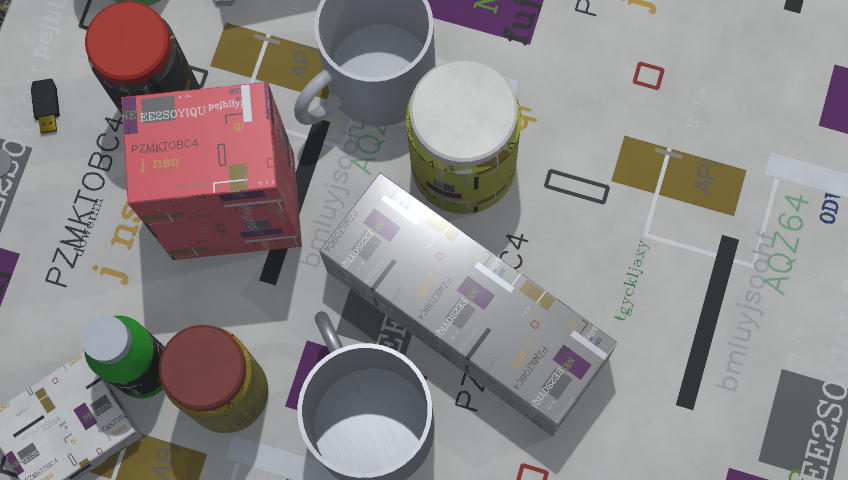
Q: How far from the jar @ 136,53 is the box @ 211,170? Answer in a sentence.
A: The direct distance between the box @ 211,170 and the jar @ 136,53 works out to 10.8 centimeters.
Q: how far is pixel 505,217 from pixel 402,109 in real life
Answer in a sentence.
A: The Euclidean distance from pixel 402,109 to pixel 505,217 measures 11.0 centimeters.
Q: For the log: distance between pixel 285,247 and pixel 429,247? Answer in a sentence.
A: A string stretched from pixel 285,247 to pixel 429,247 would measure 12.7 centimeters.
